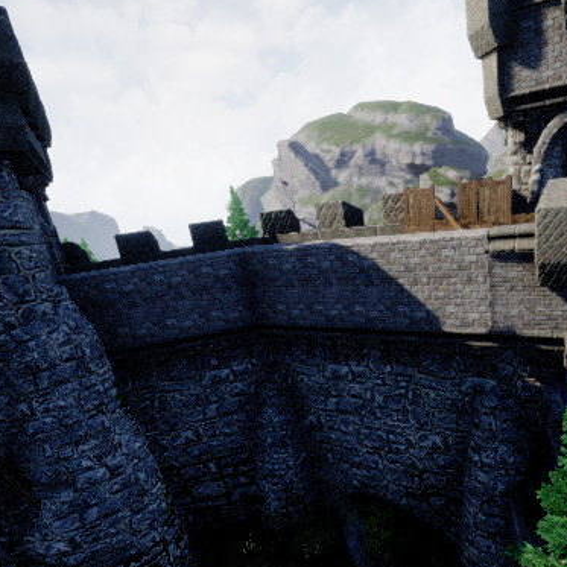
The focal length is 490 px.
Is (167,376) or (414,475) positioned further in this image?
(167,376)

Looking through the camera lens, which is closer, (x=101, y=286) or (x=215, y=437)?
(x=101, y=286)

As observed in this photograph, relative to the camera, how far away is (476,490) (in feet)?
41.2

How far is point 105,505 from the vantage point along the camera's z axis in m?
14.6

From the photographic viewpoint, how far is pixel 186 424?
59.8 ft

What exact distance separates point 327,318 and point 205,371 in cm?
538

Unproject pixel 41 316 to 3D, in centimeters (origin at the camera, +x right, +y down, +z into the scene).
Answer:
(-655, 111, 1469)

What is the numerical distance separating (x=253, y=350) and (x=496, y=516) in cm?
987

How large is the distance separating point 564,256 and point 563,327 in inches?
77.5

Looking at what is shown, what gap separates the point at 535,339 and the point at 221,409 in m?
11.5

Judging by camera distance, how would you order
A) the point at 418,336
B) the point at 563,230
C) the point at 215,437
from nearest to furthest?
the point at 563,230 < the point at 418,336 < the point at 215,437

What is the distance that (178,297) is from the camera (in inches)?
671

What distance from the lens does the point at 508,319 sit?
11.6 metres

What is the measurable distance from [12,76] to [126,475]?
10909 millimetres

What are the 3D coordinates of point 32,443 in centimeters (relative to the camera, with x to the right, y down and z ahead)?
(-702, 468, 1453)

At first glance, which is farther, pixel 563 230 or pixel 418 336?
pixel 418 336

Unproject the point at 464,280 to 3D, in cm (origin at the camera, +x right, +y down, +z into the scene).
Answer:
(467, -3, 1211)

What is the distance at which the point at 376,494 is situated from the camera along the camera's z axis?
1634 cm

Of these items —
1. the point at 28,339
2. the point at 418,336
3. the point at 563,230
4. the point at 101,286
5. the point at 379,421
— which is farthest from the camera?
the point at 101,286

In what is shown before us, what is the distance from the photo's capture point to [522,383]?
12.1 meters

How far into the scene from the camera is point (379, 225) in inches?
706

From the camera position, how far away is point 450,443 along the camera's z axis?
1391 cm

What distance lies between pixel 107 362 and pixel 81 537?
17.1ft
